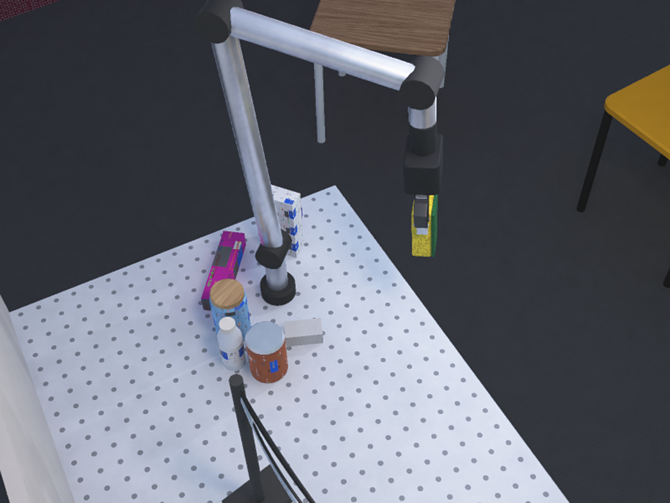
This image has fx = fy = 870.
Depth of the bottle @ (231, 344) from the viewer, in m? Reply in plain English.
1.6 metres.
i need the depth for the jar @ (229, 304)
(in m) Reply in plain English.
1.6 metres, roughly.
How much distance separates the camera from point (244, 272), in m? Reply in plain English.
Roughly 1.9 metres.
